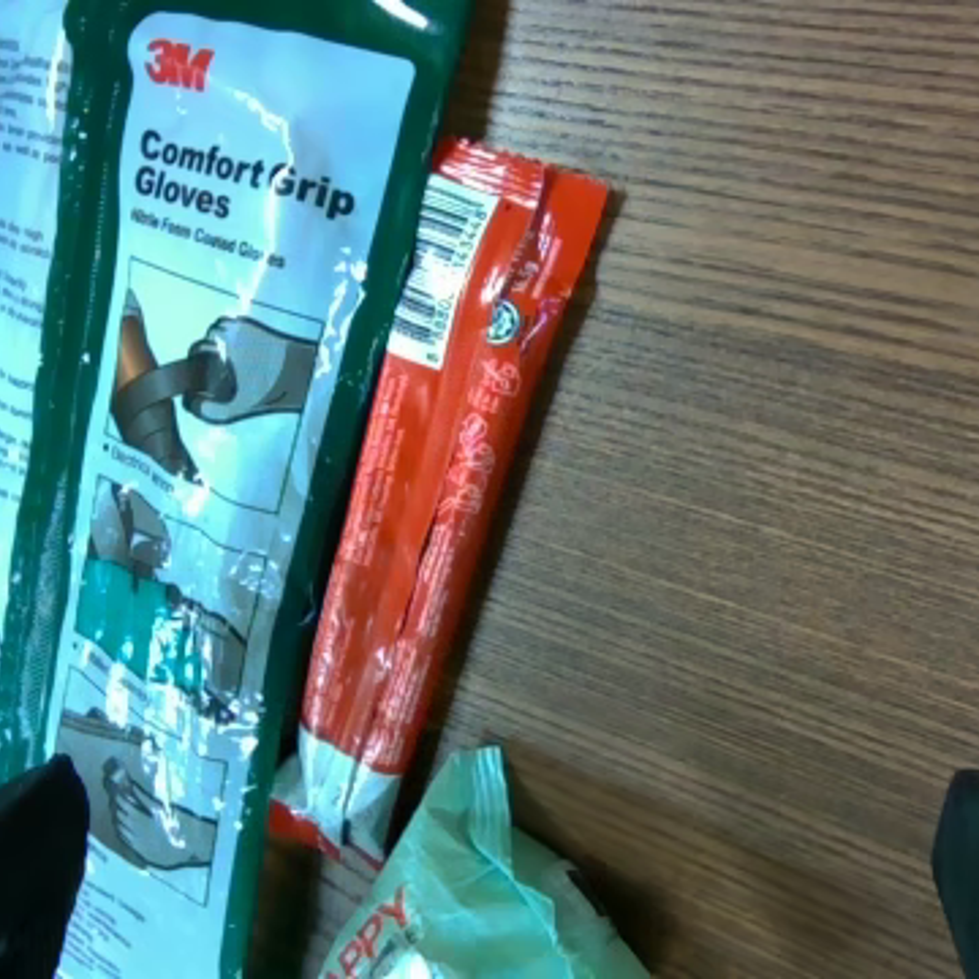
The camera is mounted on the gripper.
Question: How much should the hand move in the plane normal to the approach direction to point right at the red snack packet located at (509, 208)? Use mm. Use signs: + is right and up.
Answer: -1, 52

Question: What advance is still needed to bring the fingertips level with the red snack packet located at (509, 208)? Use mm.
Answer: 88

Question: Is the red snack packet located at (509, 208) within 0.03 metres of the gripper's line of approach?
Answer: nope

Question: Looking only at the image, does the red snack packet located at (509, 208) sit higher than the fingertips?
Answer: yep

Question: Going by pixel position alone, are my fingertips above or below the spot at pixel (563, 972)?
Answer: above

